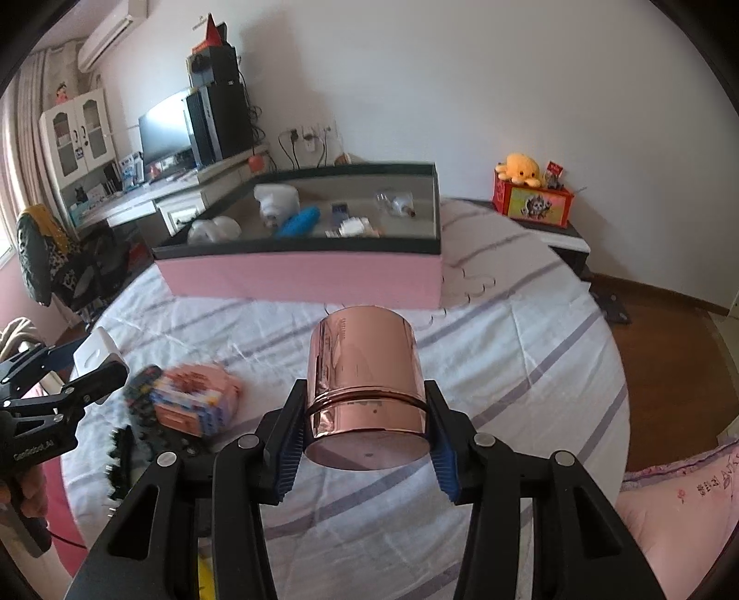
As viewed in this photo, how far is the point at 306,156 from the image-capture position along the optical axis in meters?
1.186

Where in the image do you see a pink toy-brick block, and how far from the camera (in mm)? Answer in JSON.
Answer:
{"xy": [194, 402], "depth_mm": 128}

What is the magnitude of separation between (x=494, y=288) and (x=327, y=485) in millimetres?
188

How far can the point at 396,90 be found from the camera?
0.906 meters

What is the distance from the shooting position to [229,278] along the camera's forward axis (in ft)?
0.743

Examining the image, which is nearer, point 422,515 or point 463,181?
point 422,515

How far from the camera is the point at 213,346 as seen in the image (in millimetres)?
199

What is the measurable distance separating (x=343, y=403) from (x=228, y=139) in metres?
1.294

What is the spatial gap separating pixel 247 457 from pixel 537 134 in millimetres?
1386

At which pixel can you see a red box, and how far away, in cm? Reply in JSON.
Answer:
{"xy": [531, 194], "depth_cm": 89.3}

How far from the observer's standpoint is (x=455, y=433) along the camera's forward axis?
8.0cm

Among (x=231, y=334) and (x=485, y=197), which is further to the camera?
(x=485, y=197)

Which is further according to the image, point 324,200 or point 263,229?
point 324,200

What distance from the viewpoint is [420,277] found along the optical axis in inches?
7.48

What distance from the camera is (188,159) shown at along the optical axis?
1176 mm

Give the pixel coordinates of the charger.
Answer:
[95,351]

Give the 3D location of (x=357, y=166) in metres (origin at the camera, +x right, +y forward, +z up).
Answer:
(-0.008, 0.353, 0.206)

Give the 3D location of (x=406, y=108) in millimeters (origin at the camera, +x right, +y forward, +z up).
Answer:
(182, 956, 875)

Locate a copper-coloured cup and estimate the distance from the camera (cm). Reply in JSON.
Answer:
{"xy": [365, 379], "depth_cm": 9.1}

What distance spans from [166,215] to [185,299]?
3.361 ft

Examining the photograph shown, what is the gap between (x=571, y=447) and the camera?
11.2 centimetres
